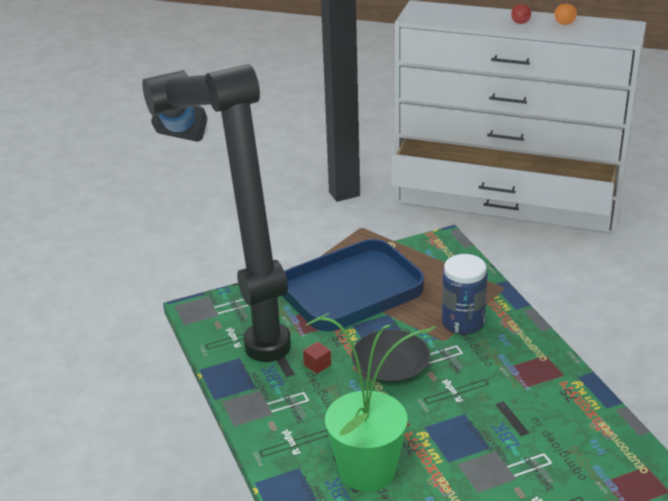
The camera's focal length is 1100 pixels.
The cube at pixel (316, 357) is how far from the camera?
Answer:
1.99 m, roughly.
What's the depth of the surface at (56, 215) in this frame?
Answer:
The camera is 3.94 m from the surface at (56, 215).
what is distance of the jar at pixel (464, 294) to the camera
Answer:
I'd estimate 2.03 m.
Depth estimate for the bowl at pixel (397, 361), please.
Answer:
Roughly 2.03 m.
